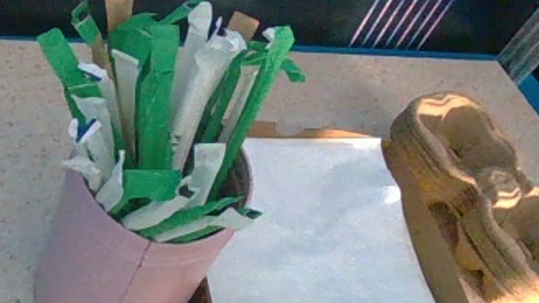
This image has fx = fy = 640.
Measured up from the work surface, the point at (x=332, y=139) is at 2.1 inches.
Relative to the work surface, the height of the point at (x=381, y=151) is 2.1 inches.
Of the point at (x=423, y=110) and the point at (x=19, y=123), the point at (x=423, y=110) is higher.
